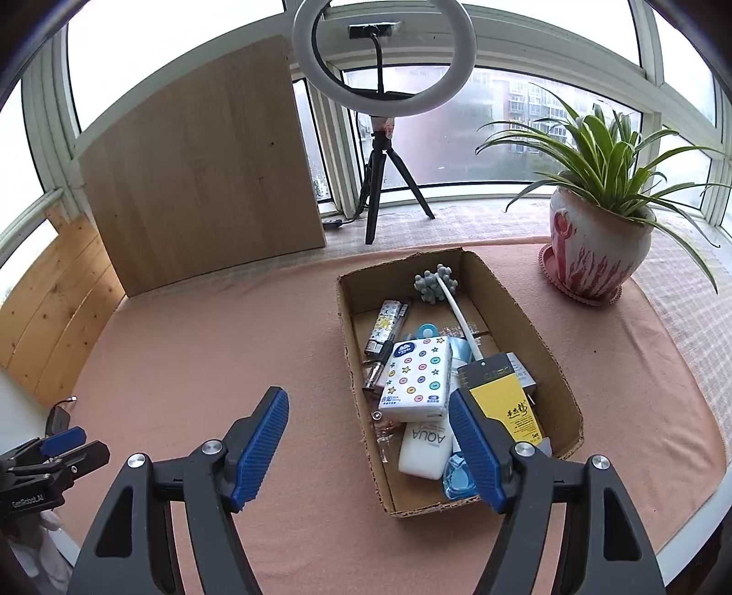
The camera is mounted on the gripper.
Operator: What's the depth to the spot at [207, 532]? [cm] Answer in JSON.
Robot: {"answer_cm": 4.1}
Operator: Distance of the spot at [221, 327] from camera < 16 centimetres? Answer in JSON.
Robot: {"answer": false}
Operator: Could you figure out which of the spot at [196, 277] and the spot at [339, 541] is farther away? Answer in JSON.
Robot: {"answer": "spot at [196, 277]"}
